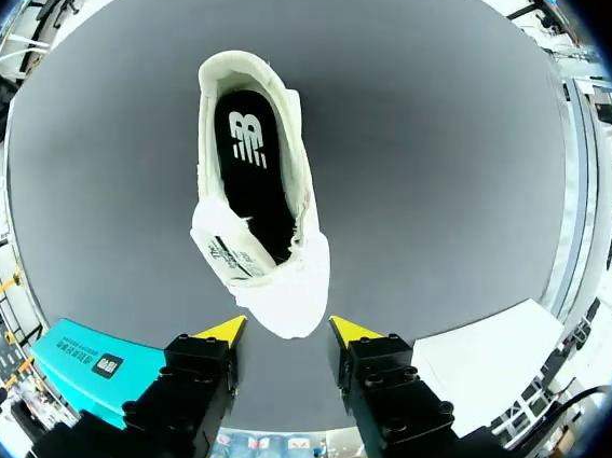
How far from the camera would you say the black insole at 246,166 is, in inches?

Maybe 8.0 in.

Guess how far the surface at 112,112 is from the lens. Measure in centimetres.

Roughly 20.3 cm.

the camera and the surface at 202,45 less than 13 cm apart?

no

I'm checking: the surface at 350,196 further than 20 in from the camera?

no

